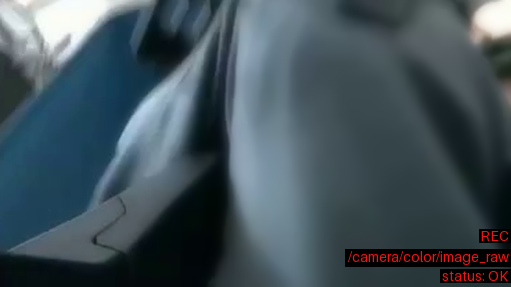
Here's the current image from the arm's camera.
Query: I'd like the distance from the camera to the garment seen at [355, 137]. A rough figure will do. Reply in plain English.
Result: It's about 7 cm away.
